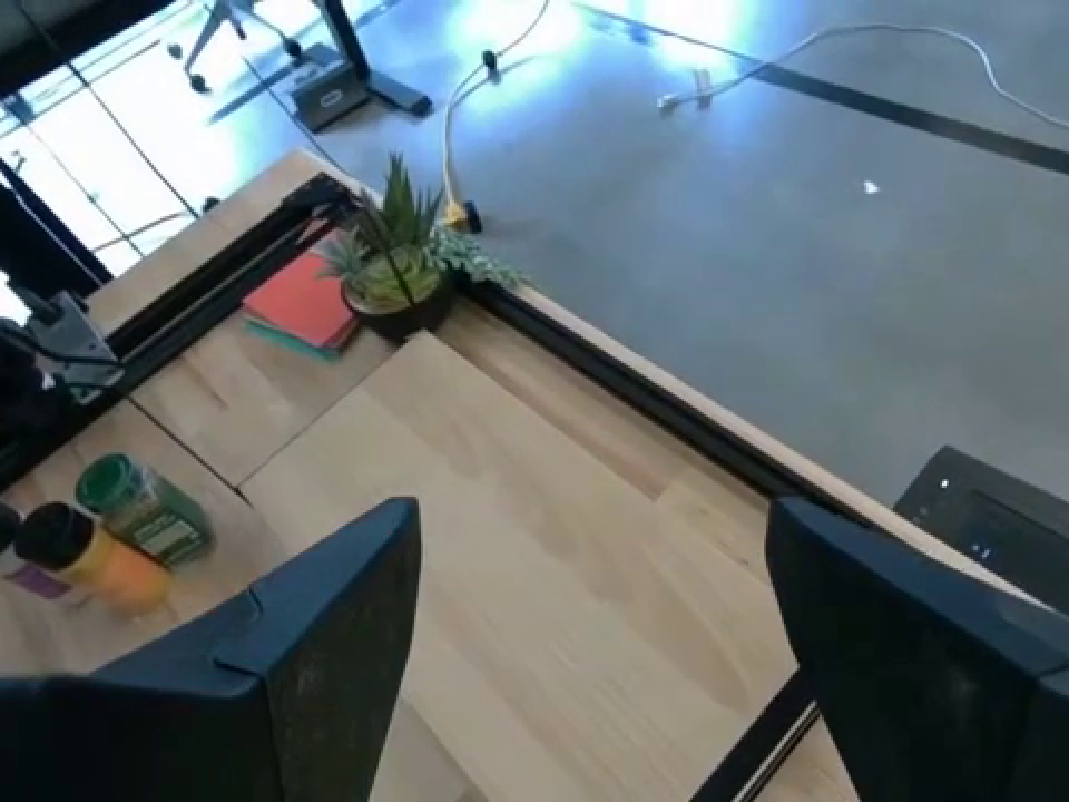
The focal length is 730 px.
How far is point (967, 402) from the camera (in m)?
1.344
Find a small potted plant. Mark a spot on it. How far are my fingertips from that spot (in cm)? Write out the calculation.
Where the fingertips would meet: at (598, 528), depth ≈ 10.9 cm
Small potted plant: at (399, 259), depth ≈ 62.2 cm
Forward = object depth - fingertip depth = 62.2 - 10.9 = 51.3 cm
Right of the fingertips ≈ -12.1 cm
Down from the fingertips ≈ -14.3 cm
Straight-line distance = √(forward² + right² + down²) = √(51.3² + (-12.1)² + (-14.3)²) = 54.6 cm
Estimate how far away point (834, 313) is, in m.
1.530
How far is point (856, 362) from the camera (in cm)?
144.9
